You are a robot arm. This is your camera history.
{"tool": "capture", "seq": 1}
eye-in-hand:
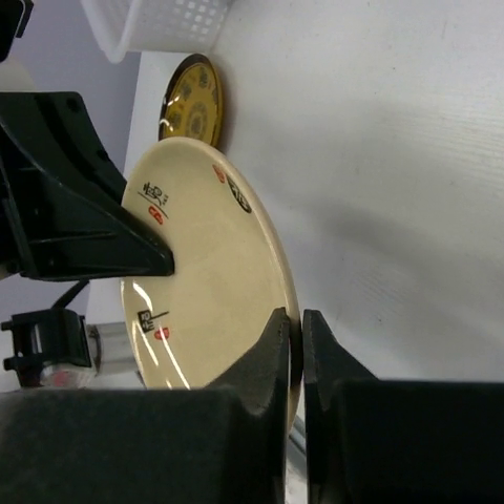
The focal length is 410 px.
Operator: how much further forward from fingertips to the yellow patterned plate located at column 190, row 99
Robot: Roughly 15.1 inches ahead of the tips.
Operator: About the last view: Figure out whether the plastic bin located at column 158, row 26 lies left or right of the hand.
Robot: Looks like left.
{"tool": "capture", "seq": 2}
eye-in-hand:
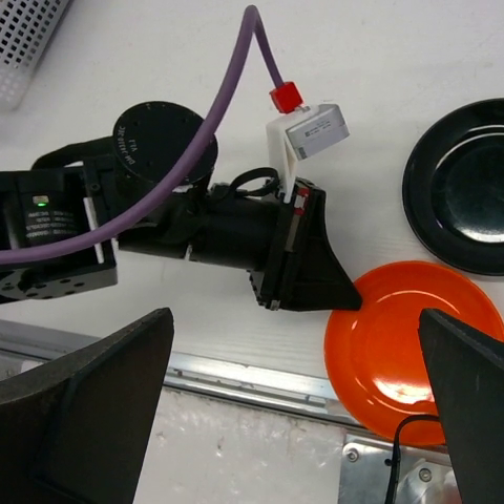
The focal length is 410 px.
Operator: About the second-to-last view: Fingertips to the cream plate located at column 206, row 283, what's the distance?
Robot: 2.9 inches, roughly.
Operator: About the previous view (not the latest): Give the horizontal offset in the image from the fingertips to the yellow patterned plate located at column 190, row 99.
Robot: I'd say 4.9 inches to the left.
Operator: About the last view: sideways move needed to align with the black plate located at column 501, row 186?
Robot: Maybe 6.8 inches to the right.
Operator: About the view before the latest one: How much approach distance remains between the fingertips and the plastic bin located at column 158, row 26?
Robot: About 13.5 inches.
